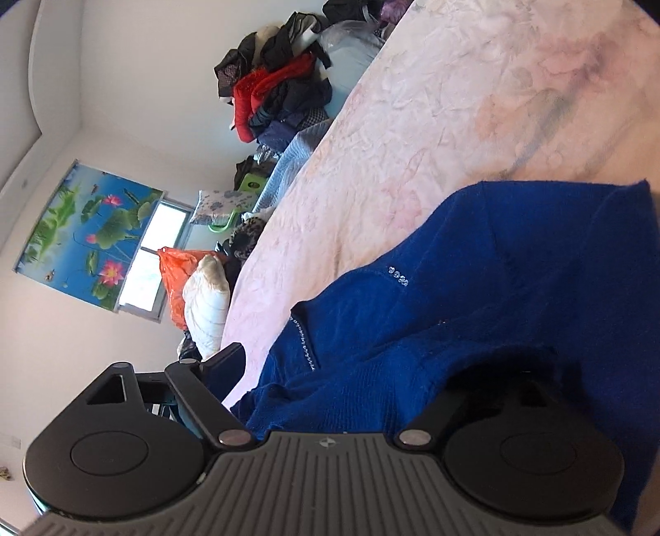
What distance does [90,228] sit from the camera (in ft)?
6.872

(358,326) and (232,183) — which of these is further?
(232,183)

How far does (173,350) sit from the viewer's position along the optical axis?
2160 millimetres

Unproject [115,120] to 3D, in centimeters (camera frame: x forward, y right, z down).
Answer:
(229.0, -215.8, -159.7)

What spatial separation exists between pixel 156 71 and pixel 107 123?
3.160ft

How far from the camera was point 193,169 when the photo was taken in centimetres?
280.7

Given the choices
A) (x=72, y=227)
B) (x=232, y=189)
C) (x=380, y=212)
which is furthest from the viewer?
(x=232, y=189)

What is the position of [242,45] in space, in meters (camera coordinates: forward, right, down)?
(1.473, -0.528, -1.451)

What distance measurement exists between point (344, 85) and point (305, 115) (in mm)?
287

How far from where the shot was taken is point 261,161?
1.755 metres

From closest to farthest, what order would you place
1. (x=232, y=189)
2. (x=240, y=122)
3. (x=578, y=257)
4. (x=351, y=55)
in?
(x=578, y=257)
(x=351, y=55)
(x=240, y=122)
(x=232, y=189)

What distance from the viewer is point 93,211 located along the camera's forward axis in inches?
84.44

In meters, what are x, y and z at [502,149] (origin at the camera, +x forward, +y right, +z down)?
(0.159, 0.111, -0.080)

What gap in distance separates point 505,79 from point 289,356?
371mm

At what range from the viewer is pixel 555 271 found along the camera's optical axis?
0.341 feet

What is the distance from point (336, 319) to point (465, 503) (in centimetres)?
26.4

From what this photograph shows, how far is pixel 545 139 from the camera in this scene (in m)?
0.127

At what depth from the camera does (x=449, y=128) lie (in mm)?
218

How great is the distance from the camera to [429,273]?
184 mm

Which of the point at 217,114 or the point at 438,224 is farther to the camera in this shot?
the point at 217,114

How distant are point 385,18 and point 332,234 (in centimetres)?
169.9

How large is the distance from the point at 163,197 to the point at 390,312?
293.8 cm

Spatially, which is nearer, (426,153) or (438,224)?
(438,224)
